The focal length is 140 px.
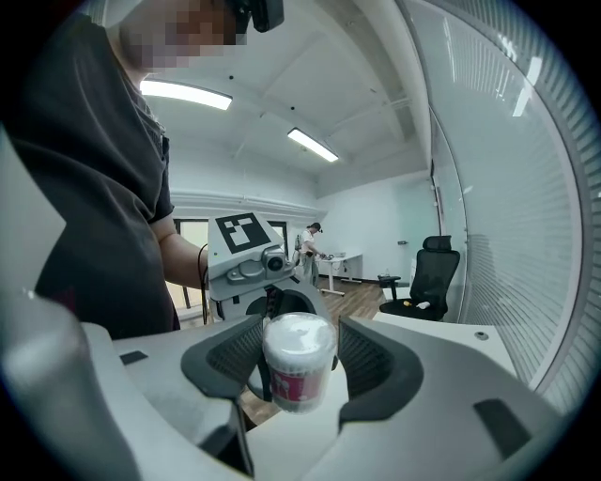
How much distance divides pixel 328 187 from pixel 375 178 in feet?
4.441

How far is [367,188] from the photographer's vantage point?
10.219 feet

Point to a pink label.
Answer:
(297, 385)

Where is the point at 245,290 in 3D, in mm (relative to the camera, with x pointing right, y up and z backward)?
(-59, -48, -140)

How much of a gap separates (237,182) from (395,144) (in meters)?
3.608

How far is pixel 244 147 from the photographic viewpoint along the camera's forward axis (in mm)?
2550

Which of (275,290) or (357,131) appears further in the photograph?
(357,131)

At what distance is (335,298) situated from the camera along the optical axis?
8.568ft

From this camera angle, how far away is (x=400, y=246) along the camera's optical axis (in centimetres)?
269.2

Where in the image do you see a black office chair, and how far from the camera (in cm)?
(427, 273), 115.1 cm

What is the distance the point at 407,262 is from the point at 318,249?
2375mm

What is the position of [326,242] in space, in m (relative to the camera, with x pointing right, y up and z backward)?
(0.704, 0.059, -4.041)

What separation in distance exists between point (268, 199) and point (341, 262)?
2.447m

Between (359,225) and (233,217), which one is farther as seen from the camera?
(359,225)

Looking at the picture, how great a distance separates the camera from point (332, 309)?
2185mm

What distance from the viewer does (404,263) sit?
2.649 m

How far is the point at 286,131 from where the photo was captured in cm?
227.2

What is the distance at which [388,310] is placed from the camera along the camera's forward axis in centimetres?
117.6

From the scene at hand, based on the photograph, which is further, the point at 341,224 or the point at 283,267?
the point at 341,224
